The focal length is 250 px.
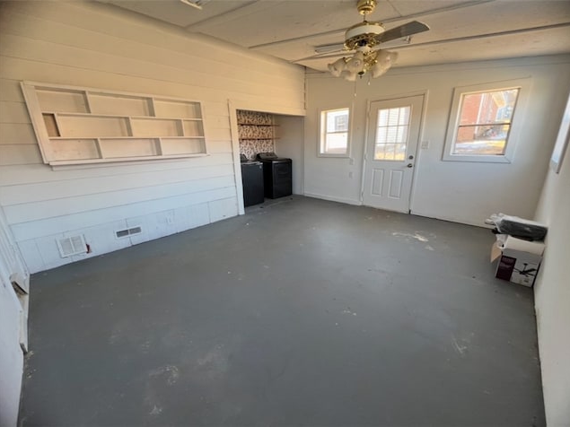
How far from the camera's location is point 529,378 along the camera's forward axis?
4.77 ft

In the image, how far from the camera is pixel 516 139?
345 centimetres

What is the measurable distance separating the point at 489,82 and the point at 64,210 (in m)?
5.78

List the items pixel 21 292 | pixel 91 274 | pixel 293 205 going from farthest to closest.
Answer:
pixel 293 205
pixel 91 274
pixel 21 292

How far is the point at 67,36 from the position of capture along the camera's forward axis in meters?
2.52

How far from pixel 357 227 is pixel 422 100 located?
7.83ft

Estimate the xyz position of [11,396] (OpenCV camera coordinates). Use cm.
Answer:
(-141, 95, 127)

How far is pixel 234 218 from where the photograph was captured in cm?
448

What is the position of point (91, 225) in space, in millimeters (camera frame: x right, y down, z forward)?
(-2362, 147, 3006)

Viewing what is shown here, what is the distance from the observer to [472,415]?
127 cm

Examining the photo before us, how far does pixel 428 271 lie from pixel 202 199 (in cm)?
335

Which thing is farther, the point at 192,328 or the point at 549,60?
the point at 549,60

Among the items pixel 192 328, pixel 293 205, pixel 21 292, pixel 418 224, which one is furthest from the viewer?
pixel 293 205

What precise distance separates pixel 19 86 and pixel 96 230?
1.60m

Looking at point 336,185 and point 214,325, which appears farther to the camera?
point 336,185

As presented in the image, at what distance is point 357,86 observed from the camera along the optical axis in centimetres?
470

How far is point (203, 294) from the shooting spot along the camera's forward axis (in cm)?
231

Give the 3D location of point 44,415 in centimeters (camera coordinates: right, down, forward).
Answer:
(-128, 108, 131)

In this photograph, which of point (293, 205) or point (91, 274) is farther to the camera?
point (293, 205)

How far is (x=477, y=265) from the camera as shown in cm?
273

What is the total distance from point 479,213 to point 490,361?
3.09 m

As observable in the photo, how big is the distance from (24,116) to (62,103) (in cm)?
36

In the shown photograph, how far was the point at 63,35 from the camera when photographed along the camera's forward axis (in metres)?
2.49
